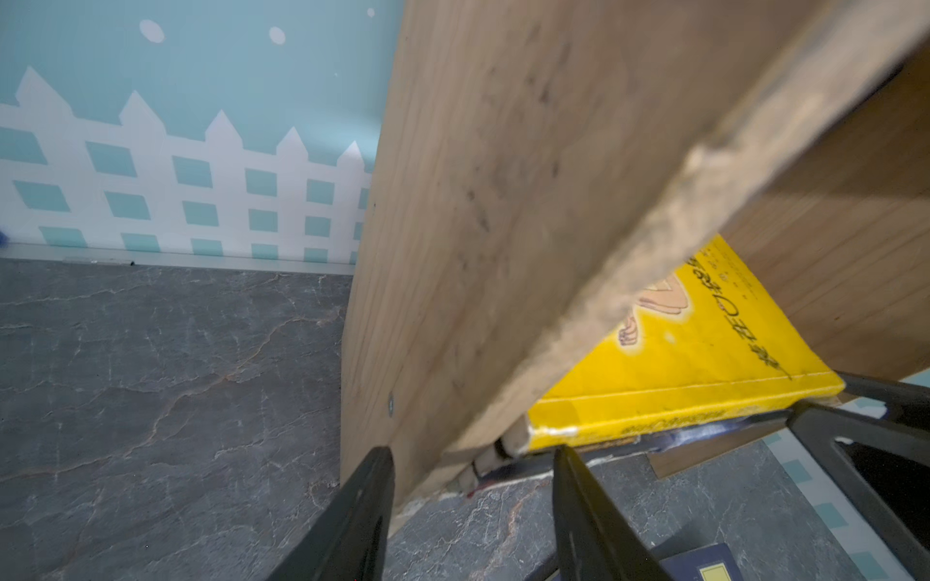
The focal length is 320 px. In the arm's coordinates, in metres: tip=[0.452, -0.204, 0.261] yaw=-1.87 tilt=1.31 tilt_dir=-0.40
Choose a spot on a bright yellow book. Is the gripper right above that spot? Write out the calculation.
Bright yellow book: pixel (678, 362)
Spot straight below the gripper: (468, 468)
Gap right in the picture ≈ 0.077 m
Gap up in the picture ≈ 0.037 m
Picture right, in the arm's axes = (cos(yaw), sin(yaw)) = (cos(-1.87), sin(-1.87)) = (-0.295, -0.956)
Picture up, in the arm's axes = (-sin(yaw), cos(yaw)) = (0.956, -0.295)
Move = gap right * picture right + gap up * picture up = 0.077 * (-0.295, -0.956) + 0.037 * (0.956, -0.295) = (0.013, -0.085) m
New position = tip + move = (0.452, -0.204) + (0.013, -0.085) = (0.465, -0.289) m
Distance to move = sqrt(0.013^2 + (-0.085)^2) = 0.086 m
Lined up (within 0.02 m)? 0.086 >= 0.02, so no
